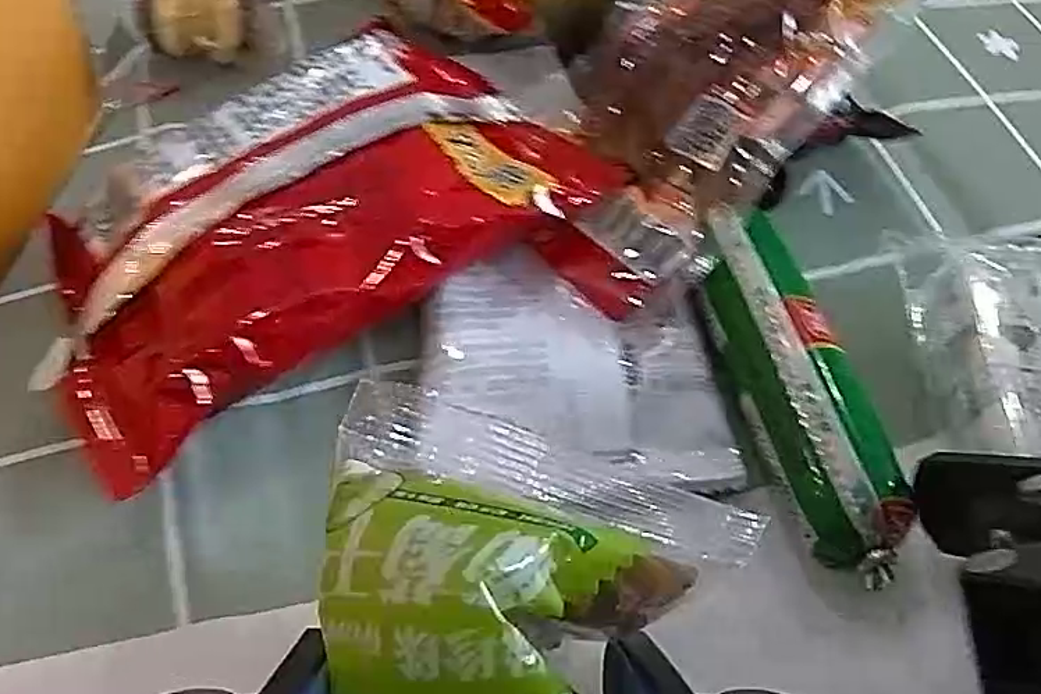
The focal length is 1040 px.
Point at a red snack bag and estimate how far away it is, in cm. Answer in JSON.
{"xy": [315, 223], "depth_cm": 20.2}
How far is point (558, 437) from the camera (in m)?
0.201
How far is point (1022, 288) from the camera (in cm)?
21.3
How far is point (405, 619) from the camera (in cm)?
12.8
